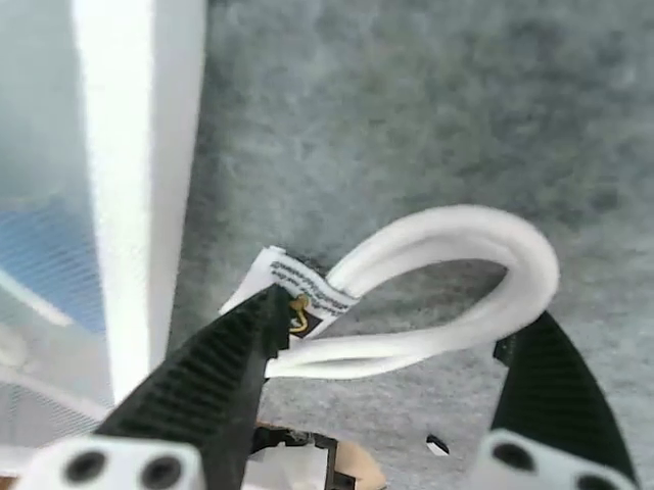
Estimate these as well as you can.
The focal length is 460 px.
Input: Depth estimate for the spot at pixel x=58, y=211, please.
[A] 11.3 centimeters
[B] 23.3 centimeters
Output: [A]
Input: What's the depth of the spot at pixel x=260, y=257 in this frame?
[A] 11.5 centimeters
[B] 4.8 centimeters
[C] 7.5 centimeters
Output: [A]
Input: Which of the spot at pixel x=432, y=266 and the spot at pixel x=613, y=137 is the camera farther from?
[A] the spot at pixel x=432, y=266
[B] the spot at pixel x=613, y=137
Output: [A]
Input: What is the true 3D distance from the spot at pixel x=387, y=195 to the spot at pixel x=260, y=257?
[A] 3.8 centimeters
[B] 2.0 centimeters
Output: [A]
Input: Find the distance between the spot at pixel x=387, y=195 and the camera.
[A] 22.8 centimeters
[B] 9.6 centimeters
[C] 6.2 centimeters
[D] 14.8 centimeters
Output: [B]
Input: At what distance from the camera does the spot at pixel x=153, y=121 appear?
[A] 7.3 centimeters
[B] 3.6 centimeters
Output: [A]
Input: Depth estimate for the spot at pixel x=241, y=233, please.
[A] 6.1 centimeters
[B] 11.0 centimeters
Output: [B]
